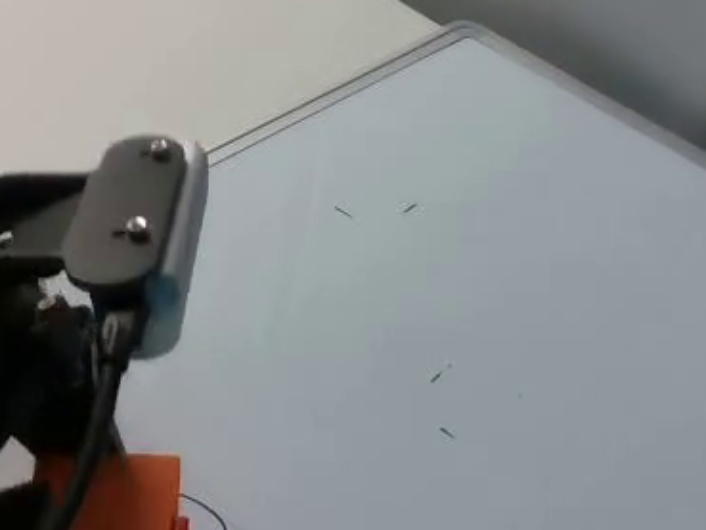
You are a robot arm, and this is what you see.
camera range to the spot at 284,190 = 693 mm
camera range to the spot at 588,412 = 596 mm
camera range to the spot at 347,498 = 531 mm
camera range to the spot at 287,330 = 607 mm
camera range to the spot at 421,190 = 712 mm
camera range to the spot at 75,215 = 321 mm
